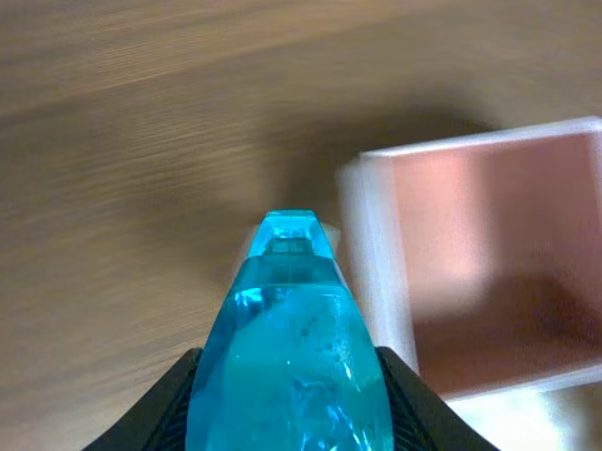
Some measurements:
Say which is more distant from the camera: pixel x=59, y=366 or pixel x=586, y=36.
pixel x=586, y=36

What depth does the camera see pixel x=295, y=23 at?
38 centimetres

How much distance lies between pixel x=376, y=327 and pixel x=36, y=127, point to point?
35 centimetres

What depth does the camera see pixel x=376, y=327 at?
36 centimetres

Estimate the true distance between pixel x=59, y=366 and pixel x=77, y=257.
10 centimetres

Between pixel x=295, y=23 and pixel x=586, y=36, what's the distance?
30 centimetres

